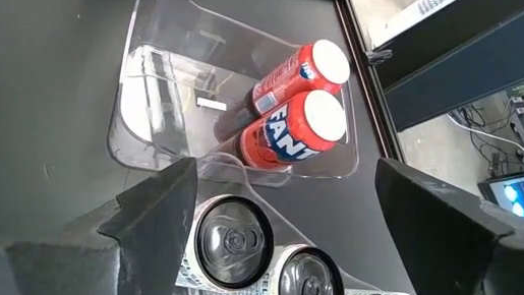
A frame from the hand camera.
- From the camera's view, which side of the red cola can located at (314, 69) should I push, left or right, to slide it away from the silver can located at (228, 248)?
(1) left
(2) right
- (1)
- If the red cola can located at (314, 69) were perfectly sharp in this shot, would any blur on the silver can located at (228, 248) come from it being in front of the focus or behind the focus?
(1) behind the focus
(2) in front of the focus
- (2)
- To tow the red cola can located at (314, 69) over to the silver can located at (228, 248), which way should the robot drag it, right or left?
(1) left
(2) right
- (1)
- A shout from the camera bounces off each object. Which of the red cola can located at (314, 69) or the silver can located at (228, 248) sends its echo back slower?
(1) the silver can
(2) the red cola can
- (2)
